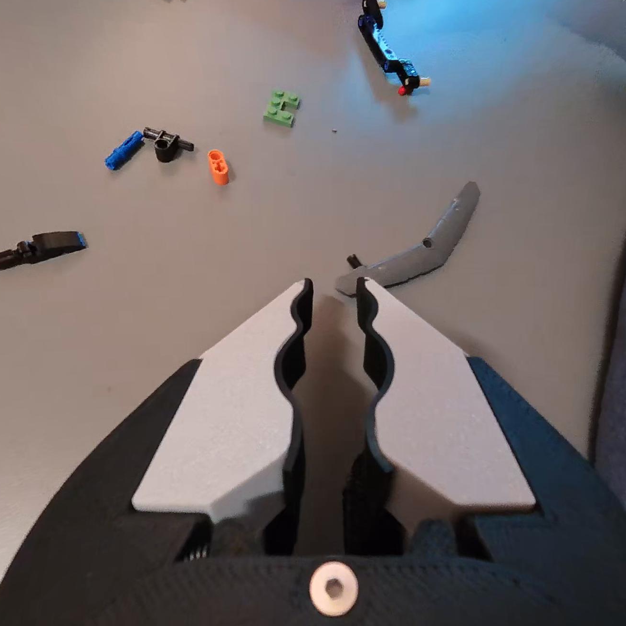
**Depth reading at the spot at pixel (139, 466)?**
70 mm

**Depth reading at the spot at pixel (18, 58)?**
210 mm

**Depth reading at the spot at pixel (310, 218)?**
200 mm

**Depth reading at the spot at pixel (47, 427)?**
143 mm

**Depth reading at the spot at pixel (134, 513)?**
63 mm

